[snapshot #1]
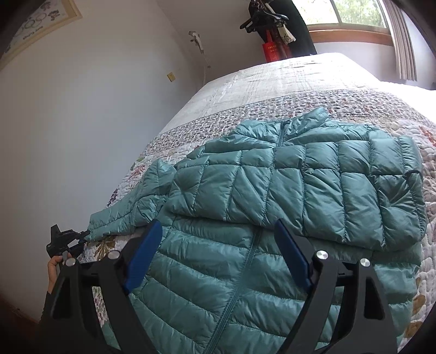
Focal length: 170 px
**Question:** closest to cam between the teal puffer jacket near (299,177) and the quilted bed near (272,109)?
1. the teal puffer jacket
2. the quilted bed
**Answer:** 1. the teal puffer jacket

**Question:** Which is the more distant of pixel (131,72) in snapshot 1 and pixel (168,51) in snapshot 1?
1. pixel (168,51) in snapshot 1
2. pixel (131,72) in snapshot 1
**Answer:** 1. pixel (168,51) in snapshot 1

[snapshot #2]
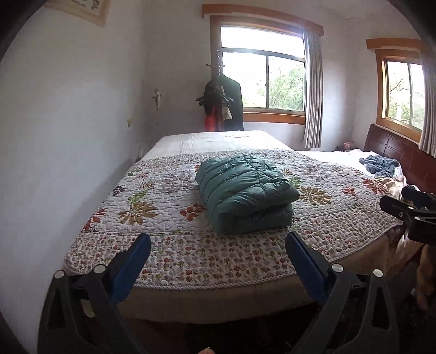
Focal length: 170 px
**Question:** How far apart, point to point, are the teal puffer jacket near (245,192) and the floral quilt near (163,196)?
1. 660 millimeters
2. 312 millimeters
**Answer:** 2. 312 millimeters

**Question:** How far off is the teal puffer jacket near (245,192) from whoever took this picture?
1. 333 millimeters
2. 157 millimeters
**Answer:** 1. 333 millimeters

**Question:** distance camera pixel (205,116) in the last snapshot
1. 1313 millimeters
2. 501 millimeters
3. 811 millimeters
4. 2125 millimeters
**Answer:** 4. 2125 millimeters

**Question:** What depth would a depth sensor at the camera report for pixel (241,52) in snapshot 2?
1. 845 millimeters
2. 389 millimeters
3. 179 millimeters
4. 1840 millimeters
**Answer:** 4. 1840 millimeters

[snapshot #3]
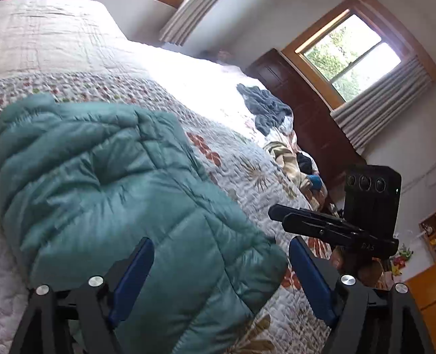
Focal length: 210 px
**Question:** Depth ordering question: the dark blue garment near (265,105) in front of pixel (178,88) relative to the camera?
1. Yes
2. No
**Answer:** 2. No

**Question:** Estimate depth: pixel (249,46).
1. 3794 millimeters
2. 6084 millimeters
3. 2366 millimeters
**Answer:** 3. 2366 millimeters

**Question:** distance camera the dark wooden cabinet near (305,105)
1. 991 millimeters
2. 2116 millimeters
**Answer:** 2. 2116 millimeters

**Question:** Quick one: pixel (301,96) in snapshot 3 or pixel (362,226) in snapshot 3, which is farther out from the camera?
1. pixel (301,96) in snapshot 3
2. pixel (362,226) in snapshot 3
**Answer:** 1. pixel (301,96) in snapshot 3

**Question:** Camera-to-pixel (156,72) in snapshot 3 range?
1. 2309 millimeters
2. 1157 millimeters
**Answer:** 2. 1157 millimeters

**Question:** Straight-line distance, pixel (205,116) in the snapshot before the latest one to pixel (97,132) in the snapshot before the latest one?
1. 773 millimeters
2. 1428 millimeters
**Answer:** 2. 1428 millimeters

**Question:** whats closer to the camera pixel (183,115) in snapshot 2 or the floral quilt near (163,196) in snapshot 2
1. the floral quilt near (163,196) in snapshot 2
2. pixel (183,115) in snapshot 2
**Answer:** 1. the floral quilt near (163,196) in snapshot 2

